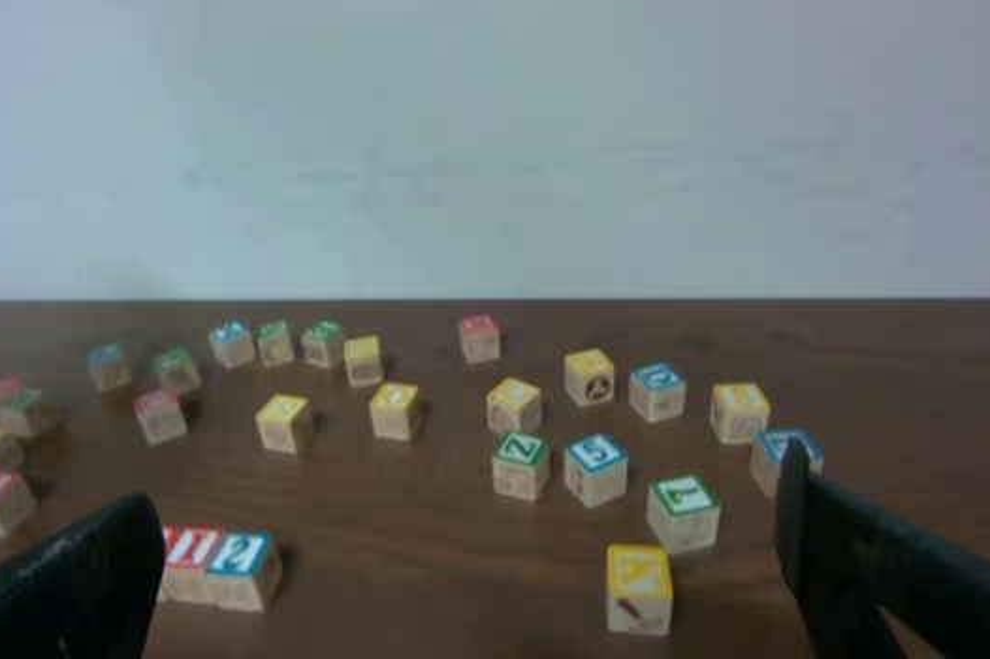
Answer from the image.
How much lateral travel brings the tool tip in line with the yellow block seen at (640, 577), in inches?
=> Right by 3.7 in
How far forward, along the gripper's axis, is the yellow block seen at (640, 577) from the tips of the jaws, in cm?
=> 15.7 cm
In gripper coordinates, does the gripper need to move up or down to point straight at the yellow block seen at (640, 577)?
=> Down
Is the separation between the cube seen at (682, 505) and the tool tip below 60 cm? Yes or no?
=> Yes
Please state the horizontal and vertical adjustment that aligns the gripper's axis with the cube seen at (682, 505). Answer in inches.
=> Right by 5.1 in, then down by 6.8 in
